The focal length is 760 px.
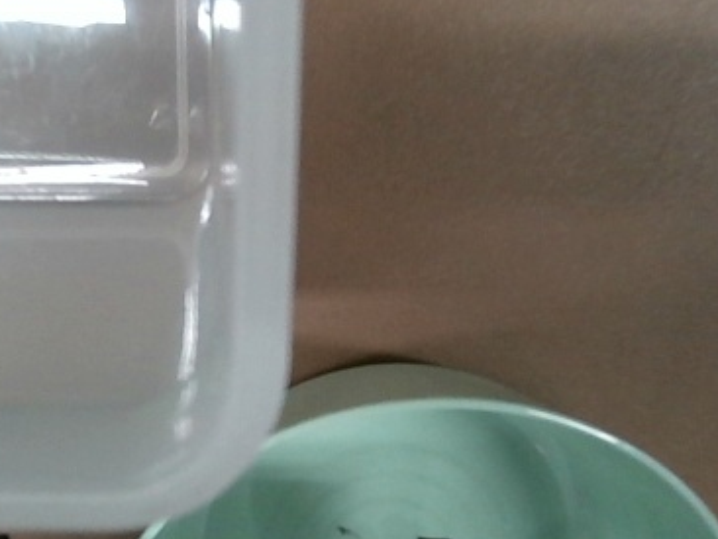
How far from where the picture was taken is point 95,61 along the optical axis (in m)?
0.14

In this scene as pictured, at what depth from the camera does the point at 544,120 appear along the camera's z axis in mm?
157

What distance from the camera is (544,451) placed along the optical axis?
0.558 ft

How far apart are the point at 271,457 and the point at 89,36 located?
9.5cm

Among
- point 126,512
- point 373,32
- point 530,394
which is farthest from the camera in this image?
point 530,394

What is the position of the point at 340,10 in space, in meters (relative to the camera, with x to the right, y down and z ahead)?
(-0.004, -0.049, 0.147)

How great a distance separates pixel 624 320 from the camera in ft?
0.56

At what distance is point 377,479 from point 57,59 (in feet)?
0.36

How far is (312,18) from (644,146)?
0.07 metres

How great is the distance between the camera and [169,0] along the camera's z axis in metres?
0.14

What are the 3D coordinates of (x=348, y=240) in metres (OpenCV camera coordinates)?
(-0.003, -0.006, 0.158)

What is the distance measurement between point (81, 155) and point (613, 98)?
0.10 meters

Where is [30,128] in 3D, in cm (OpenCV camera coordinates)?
(-6.5, -2.8, 14.4)

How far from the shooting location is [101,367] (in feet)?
0.26

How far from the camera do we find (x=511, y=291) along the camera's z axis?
0.17 m

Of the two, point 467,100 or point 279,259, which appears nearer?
point 279,259

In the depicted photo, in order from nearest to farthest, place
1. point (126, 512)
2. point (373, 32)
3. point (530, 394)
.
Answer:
point (126, 512) → point (373, 32) → point (530, 394)

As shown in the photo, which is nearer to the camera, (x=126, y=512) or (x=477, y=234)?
(x=126, y=512)

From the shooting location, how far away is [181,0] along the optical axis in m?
0.14

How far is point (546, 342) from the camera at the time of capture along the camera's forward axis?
0.555 ft

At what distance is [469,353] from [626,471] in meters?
0.04

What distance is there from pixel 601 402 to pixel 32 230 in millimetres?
126

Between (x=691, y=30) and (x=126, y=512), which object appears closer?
(x=126, y=512)
